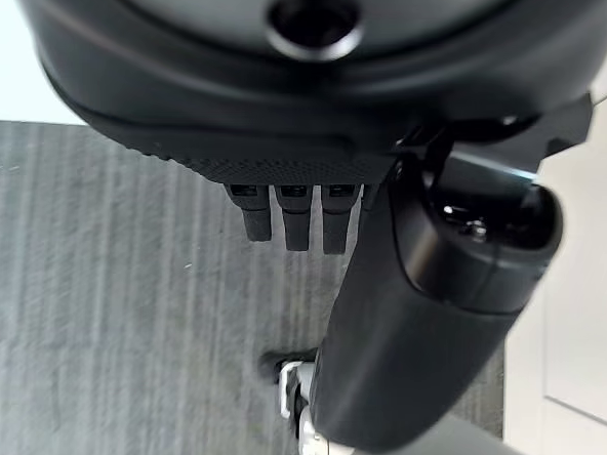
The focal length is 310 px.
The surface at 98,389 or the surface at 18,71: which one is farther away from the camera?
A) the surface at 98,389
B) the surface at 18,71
A) the surface at 98,389
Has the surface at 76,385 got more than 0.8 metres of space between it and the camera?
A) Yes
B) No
B) No
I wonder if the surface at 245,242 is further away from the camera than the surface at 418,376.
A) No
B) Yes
B) Yes
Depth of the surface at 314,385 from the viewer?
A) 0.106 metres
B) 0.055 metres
A) 0.106 metres
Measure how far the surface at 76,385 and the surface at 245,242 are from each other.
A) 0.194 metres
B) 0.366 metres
B) 0.366 metres
